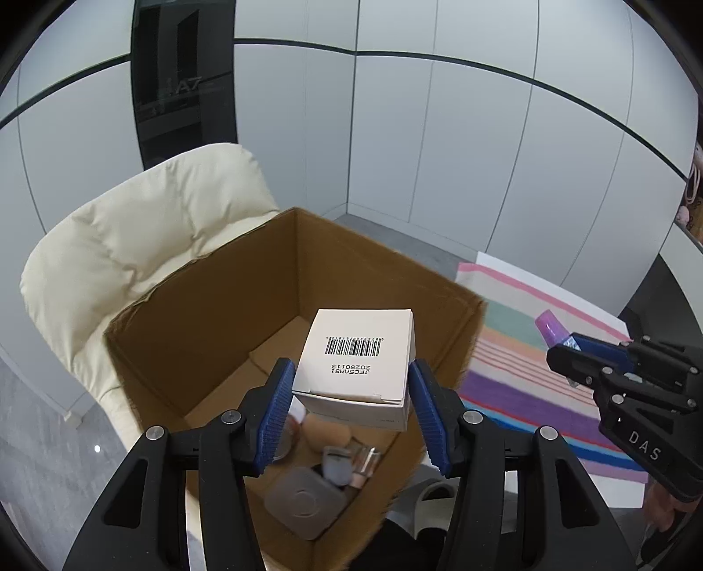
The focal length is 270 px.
Estimate the camera's range to the point at [216, 321]. Give it in cm. 31.7 centimeters.
Which lies at a shorter distance from the camera: the white cardboard carton seen at [357, 367] or the open brown cardboard box seen at [228, 308]? The white cardboard carton.
From the camera's point of view, which is nearer: the point at [400, 352] or the point at [497, 95]? The point at [400, 352].
What's the 3D distance the open brown cardboard box seen at [228, 308] to the white cardboard carton seen at [357, 367], in cm? 26.9 centimeters.
Give me the depth of the point at [522, 348]. Give it in cm. 41.7 centimeters.
What's the length of the vector from the point at [338, 367] to the point at [408, 349], in cm? 3.2 centimeters.
Which has the lower depth value, the point at [143, 197] or the point at [338, 367]? The point at [338, 367].
